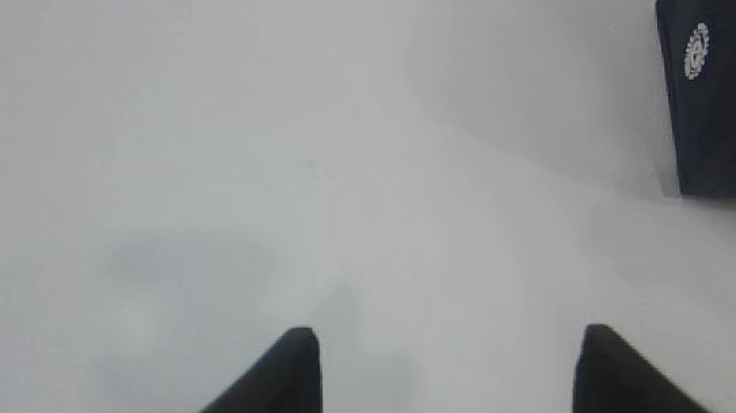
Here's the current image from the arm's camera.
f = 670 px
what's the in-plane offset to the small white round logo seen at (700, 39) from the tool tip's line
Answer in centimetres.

It needs 16.7 cm to the right and 1.2 cm up.

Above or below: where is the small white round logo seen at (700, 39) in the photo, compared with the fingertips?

The small white round logo seen at (700, 39) appears above the fingertips in the photo.

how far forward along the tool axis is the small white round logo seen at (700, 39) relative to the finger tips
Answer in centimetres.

Looks like 33.9 cm.

